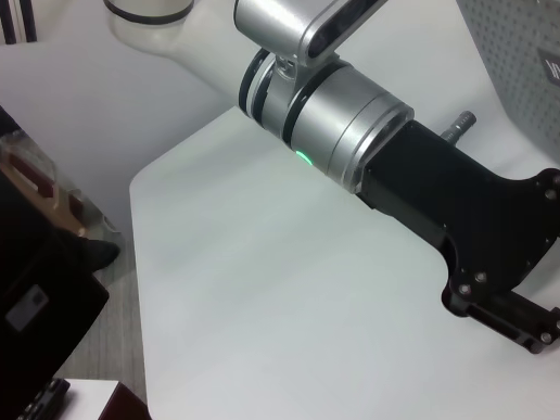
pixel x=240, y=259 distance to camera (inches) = 21.4
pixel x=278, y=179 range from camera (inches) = 23.6
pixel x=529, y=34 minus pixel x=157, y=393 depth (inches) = -6.1
